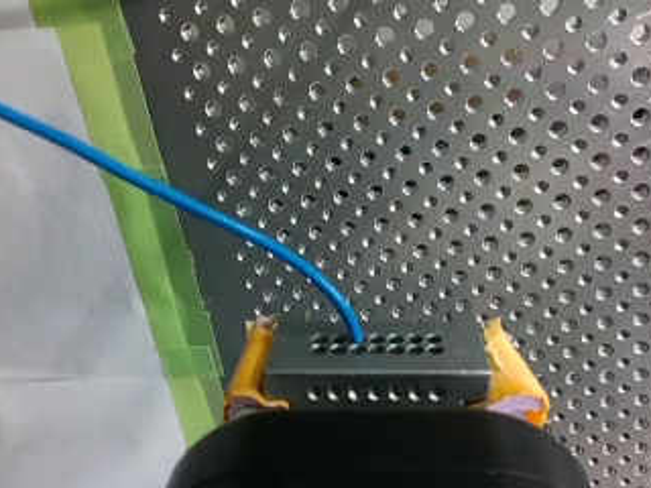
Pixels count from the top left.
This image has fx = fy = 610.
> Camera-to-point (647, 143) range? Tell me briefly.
It's 306 mm away.
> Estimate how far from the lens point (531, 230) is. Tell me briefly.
The depth is 338 mm.
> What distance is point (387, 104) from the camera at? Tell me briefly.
About 324 mm from the camera.
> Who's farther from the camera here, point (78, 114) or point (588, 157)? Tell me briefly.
Point (78, 114) is the farther one.
